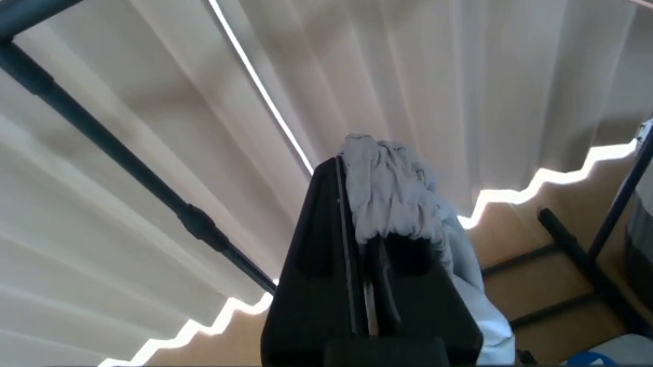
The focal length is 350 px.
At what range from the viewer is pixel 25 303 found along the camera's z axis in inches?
35.79

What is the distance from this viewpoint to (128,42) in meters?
0.526

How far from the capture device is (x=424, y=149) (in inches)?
35.70

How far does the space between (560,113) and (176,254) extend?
109.0cm

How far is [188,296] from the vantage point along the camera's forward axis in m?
1.101

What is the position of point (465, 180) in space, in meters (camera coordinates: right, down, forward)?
(0.402, -0.007, 1.029)

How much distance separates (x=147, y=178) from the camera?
0.381 metres

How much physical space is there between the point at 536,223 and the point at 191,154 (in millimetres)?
1045

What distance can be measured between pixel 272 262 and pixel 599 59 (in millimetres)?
986

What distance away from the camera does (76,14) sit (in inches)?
18.79

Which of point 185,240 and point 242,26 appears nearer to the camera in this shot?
point 242,26

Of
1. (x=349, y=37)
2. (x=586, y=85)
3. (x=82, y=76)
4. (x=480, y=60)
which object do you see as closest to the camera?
(x=82, y=76)

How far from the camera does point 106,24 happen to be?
498 millimetres

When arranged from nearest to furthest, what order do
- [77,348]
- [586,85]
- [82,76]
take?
[82,76] < [586,85] < [77,348]

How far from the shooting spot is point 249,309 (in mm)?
1229

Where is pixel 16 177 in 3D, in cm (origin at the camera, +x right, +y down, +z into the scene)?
(-57.9, -1.1, 64.0)

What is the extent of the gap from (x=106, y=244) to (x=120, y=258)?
0.218ft

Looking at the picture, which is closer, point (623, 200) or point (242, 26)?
point (242, 26)

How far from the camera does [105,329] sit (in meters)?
1.104

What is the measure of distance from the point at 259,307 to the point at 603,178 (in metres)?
1.212

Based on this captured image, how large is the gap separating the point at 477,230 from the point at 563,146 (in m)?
0.357

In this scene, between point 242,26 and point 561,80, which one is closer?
point 242,26

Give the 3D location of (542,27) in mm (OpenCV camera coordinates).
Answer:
(443, -321, 726)
